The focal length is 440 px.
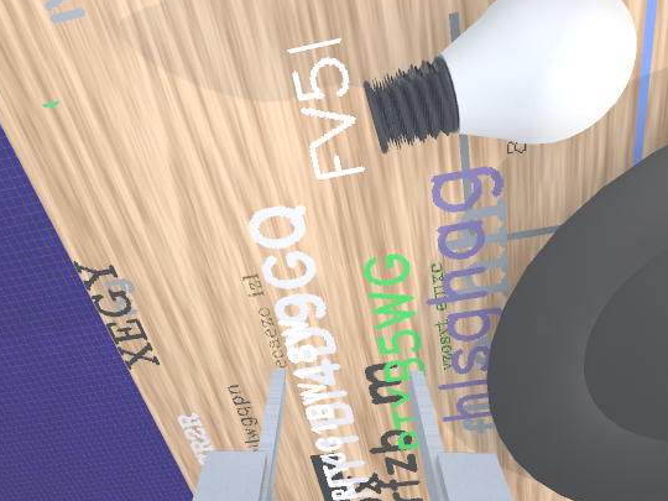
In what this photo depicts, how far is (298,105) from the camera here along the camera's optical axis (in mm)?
170

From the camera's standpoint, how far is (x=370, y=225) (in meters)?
0.192

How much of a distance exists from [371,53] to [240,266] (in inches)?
4.22

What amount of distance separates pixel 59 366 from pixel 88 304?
258 millimetres

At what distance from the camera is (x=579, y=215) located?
0.562 ft

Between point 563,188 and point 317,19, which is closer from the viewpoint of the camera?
point 317,19

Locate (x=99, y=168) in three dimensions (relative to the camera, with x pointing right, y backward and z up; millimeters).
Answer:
(-98, -184, 34)

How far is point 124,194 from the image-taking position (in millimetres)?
189

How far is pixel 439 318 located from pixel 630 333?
0.090m

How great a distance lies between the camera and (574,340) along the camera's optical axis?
0.207 metres

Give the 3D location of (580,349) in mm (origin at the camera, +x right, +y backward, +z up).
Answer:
(120, -211, -48)

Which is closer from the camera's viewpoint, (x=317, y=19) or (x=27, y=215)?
(x=317, y=19)

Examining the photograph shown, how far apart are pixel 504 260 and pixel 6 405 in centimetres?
167.5

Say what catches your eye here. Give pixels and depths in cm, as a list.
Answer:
- bulb (517, 68): 12.1 cm

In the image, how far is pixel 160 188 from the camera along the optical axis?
0.187 m

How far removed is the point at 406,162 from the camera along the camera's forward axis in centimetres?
17.9

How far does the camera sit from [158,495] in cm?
154.4
